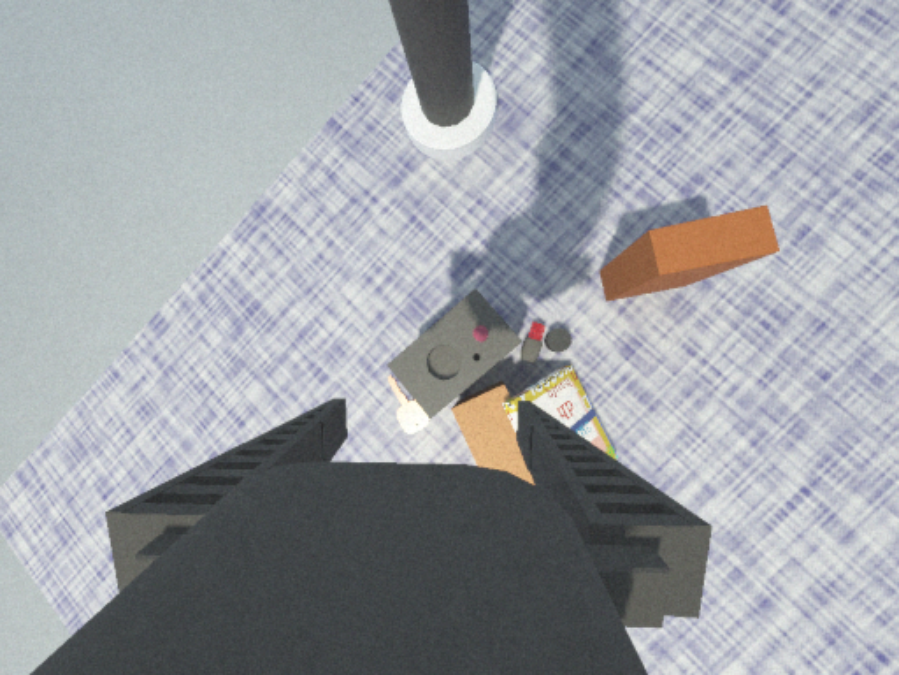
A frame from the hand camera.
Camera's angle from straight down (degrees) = 8
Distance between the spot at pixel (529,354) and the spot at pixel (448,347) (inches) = 3
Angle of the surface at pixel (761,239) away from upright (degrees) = 90
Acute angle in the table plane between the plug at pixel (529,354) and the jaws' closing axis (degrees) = 72
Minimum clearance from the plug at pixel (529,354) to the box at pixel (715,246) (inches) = 2
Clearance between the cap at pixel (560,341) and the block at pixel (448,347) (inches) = 1
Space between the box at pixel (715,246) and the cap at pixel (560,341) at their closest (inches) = 2
